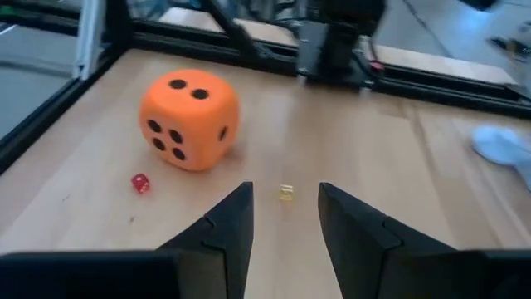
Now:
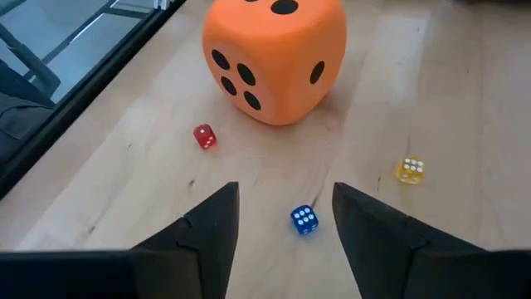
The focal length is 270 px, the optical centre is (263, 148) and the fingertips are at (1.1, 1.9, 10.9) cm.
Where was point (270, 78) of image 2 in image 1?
[194, 139]
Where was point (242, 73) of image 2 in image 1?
[173, 135]
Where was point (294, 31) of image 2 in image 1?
[208, 109]
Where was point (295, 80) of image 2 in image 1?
[210, 140]
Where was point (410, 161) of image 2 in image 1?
[284, 185]
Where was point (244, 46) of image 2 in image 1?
[174, 118]
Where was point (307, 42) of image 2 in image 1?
[216, 116]
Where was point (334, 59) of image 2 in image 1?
[233, 126]
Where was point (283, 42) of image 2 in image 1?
[201, 117]
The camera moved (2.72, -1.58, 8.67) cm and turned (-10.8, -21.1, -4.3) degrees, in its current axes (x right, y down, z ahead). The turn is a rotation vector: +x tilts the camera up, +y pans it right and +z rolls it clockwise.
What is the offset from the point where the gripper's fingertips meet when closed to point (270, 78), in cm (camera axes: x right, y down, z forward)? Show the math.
In image 1: (194, 139)
Lens distortion: small, but the parallax is too slight for a reliable depth
Depth by eye ≈ 16.7 cm
Right of the camera = (x - centre x) · depth / focal length = (270 - 263) · 16.7 / 270 = 0.4 cm
Down from the camera = (y - centre y) · depth / focal length = (78 - 148) · 16.7 / 270 = -4.3 cm
Offset = (right, down, depth) - fingertips = (0.4, -4.3, 16.7) - (1.1, 1.9, 10.9) = (-0.7, -6.2, 5.8) cm
Is that point where the fingertips would close? no
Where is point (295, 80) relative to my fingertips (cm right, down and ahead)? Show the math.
In image 1: (210, 140)
Lens distortion: small, but the parallax is too slight for a reliable depth
Depth by eye ≈ 17.3 cm
Right of the camera = (x - centre x) · depth / focal length = (295 - 263) · 17.3 / 270 = 2.1 cm
Down from the camera = (y - centre y) · depth / focal length = (80 - 148) · 17.3 / 270 = -4.4 cm
Offset = (right, down, depth) - fingertips = (2.1, -4.4, 17.3) - (1.1, 1.9, 10.9) = (1.0, -6.3, 6.4) cm
Is that point where the fingertips would close? no
